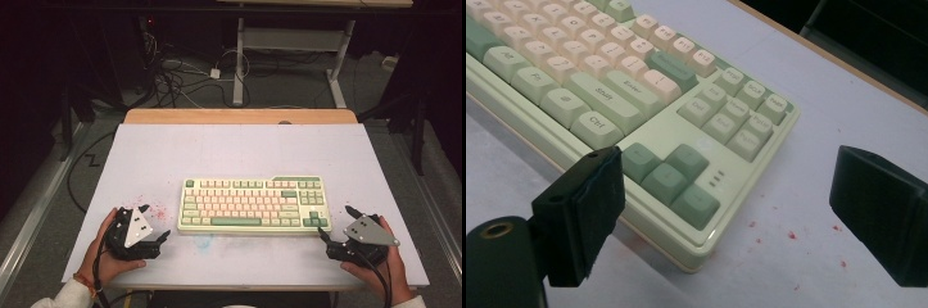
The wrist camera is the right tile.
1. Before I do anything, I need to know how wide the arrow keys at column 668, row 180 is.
17 millimetres
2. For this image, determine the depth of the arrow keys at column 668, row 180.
139 millimetres
